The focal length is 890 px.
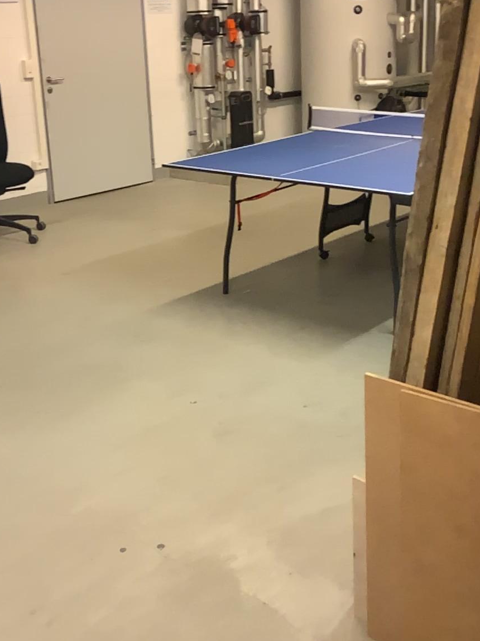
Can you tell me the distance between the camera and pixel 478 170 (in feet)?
6.13

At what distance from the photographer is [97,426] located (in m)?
3.45

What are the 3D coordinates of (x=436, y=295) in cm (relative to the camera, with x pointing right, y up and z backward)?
(45, 6, -201)

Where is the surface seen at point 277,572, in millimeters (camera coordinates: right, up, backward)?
(106, -697, -2537)

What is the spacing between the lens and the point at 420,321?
2.06m

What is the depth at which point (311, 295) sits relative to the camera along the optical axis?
4.82m

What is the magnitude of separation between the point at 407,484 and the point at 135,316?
2698 mm

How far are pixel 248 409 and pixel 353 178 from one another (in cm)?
135

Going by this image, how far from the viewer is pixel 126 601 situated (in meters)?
2.45

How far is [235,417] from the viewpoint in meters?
3.47

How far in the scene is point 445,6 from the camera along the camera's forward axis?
1.77m

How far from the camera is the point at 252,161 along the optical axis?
15.3 ft

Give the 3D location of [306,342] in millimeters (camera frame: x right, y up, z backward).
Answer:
(316, -100, -4195)

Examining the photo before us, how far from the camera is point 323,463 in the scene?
123 inches
